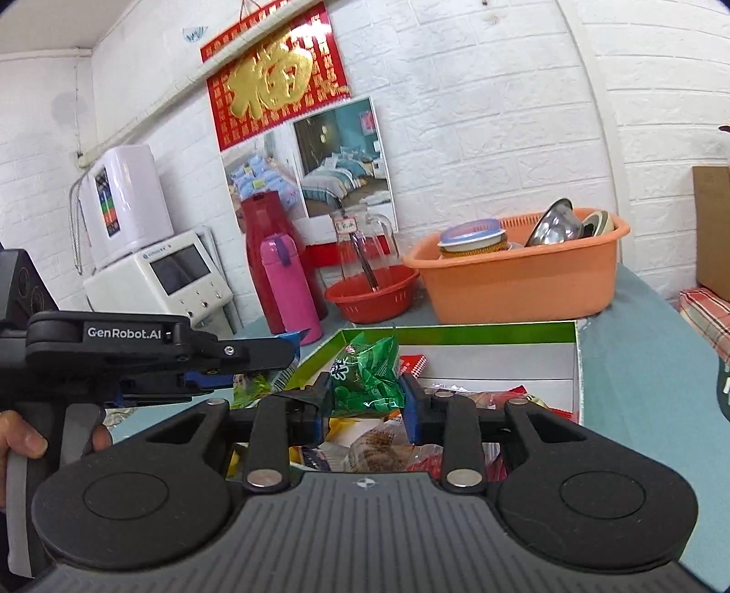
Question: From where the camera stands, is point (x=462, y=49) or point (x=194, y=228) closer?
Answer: point (x=462, y=49)

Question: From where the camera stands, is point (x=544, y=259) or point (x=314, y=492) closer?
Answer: point (x=314, y=492)

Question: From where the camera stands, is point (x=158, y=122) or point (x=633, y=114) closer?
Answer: point (x=633, y=114)

